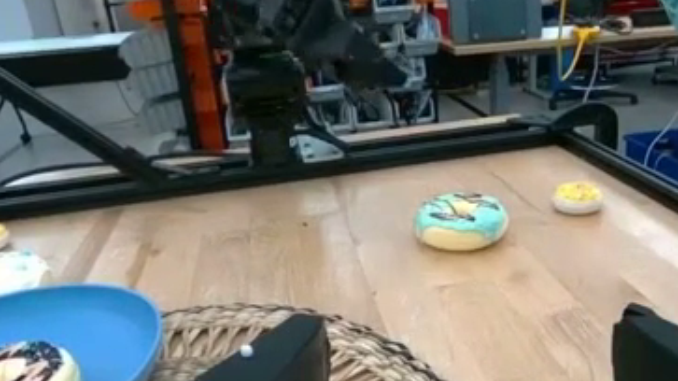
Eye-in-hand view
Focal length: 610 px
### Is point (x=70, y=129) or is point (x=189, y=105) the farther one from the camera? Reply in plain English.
Of point (x=70, y=129) and point (x=189, y=105), the camera is farther from point (x=189, y=105).

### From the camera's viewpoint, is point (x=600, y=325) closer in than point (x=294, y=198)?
Yes.

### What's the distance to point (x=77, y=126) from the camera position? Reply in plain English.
The camera is separated from point (x=77, y=126) by 69.9 cm.

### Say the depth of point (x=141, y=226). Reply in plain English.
The range from the camera to point (x=141, y=226) is 65.7 cm.

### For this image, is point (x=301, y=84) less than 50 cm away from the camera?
No.

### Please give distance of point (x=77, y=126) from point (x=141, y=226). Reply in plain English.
The distance separating point (x=77, y=126) and point (x=141, y=226) is roughly 13.9 cm.

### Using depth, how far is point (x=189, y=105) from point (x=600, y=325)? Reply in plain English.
Going straight from point (x=189, y=105) to point (x=600, y=325) covers 241.4 cm.

